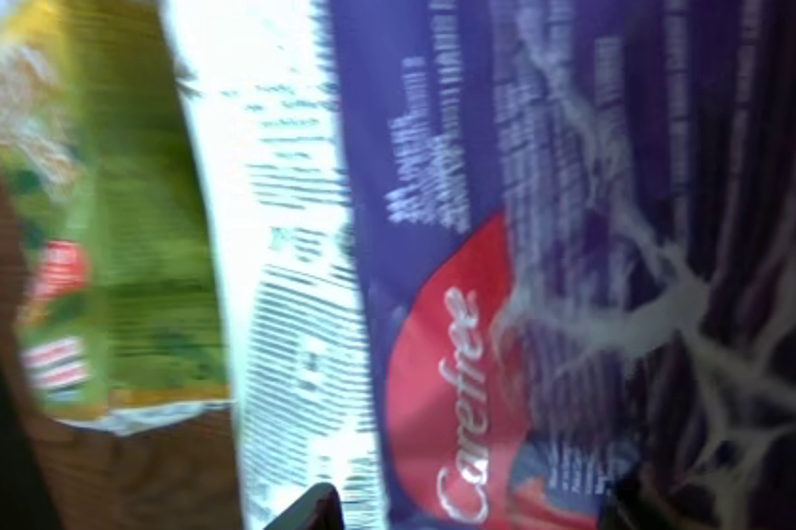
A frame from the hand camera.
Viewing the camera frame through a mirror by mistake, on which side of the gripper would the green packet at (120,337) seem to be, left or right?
right
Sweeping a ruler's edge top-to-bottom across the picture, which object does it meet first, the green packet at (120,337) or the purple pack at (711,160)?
the purple pack
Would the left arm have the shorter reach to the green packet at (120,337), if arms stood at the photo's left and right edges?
yes
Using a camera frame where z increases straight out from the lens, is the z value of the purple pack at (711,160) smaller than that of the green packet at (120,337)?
yes
